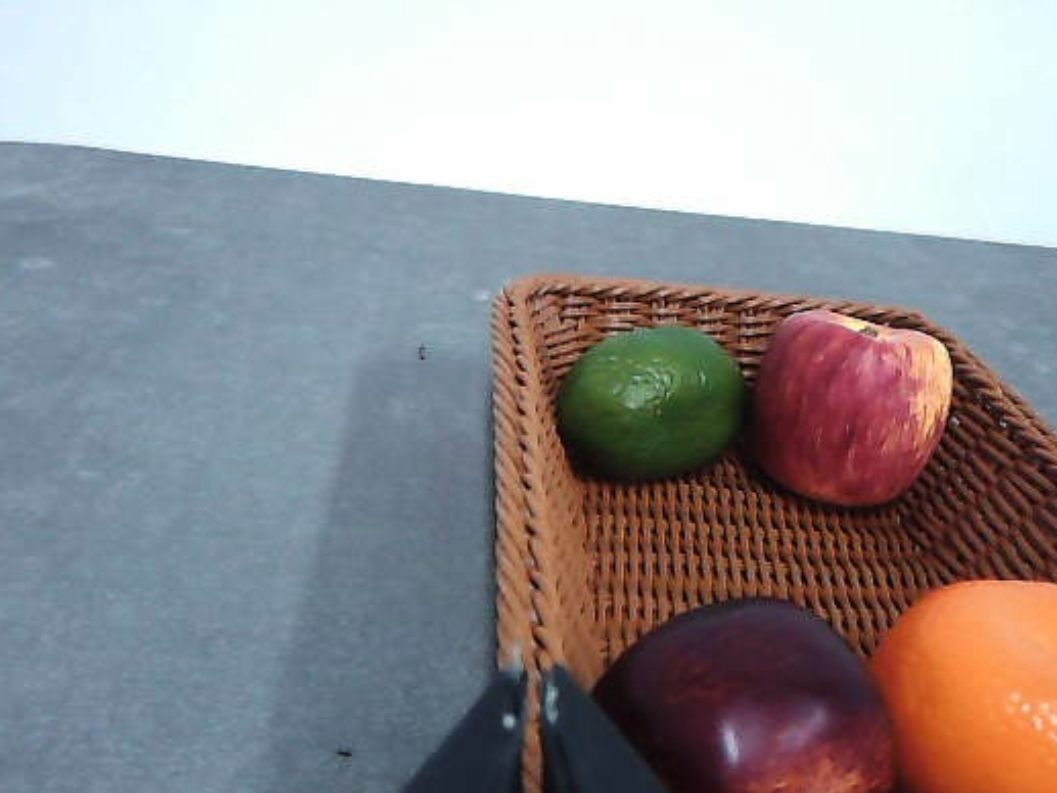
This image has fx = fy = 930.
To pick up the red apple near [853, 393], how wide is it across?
~0.067m
